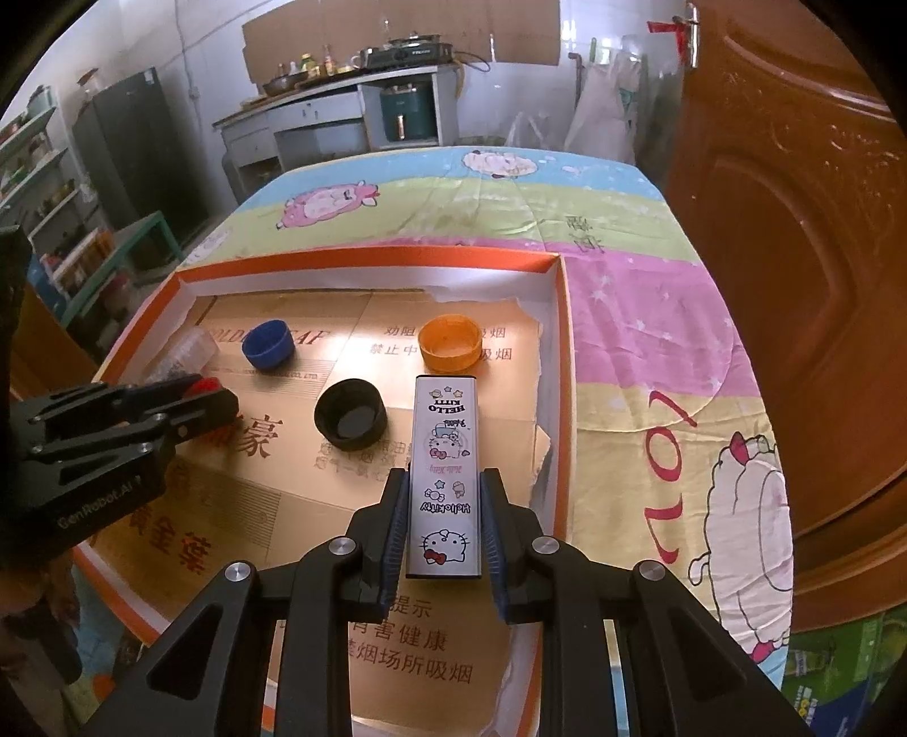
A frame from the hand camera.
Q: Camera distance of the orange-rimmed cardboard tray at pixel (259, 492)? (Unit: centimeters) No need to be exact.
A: 14 centimeters
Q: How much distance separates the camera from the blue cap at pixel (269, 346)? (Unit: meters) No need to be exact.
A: 0.18 meters
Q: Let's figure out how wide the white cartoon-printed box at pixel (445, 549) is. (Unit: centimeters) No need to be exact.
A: 2 centimeters
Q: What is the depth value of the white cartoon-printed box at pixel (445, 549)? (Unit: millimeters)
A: 104 millimeters
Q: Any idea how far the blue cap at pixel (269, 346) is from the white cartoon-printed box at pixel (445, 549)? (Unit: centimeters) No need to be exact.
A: 15 centimeters
